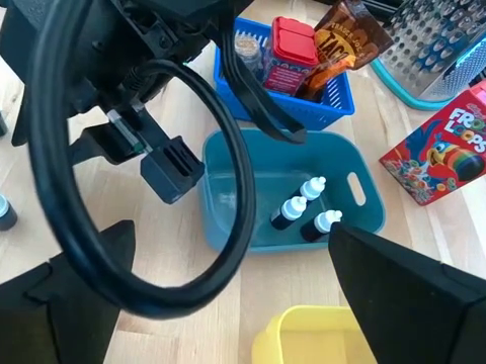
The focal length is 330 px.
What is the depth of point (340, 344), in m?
0.274
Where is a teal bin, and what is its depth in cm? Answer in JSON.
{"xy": [286, 163], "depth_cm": 33.3}
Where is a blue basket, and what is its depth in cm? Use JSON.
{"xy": [318, 115], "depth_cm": 34.4}
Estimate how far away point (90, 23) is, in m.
0.153
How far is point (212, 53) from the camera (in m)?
0.423
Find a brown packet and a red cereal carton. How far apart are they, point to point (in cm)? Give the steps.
Brown packet: pixel (351, 34), depth ≈ 33.4 cm
Red cereal carton: pixel (473, 137), depth ≈ 30.7 cm
Offset in the image plane ≈ 14.9 cm
Depth offset = 33.4 - 30.7 = 2.7 cm
Total distance = sqrt(offset in the image plane^2 + depth offset^2) = sqrt(14.9^2 + 2.7^2) = 15.1 cm
